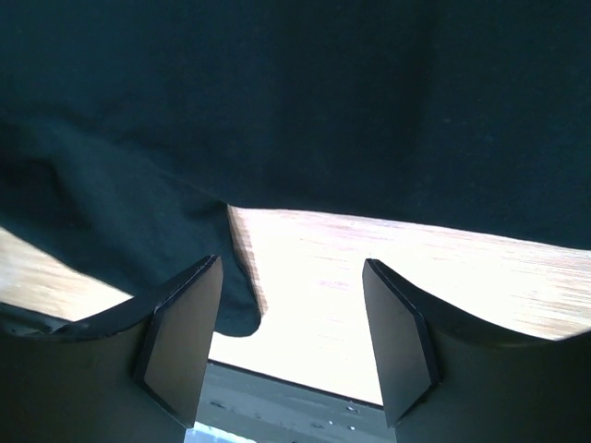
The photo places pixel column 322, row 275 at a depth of 222 mm.
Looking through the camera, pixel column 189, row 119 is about 191 mm away.
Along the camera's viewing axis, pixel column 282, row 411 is 315 mm out.
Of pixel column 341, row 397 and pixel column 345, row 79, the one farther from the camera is pixel column 341, row 397.
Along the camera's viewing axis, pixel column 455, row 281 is 195 mm out.
